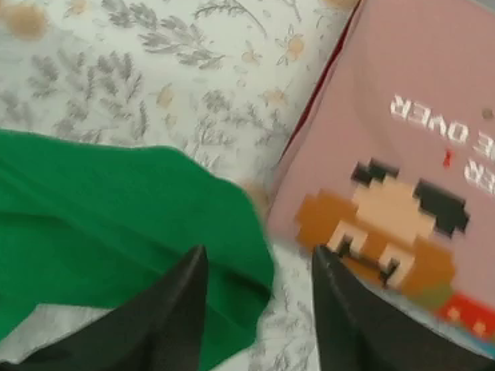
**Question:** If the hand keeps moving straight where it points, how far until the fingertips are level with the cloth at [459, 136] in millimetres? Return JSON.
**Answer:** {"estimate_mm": 179}

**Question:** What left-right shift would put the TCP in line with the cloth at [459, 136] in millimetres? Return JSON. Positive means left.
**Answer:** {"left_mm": -136}

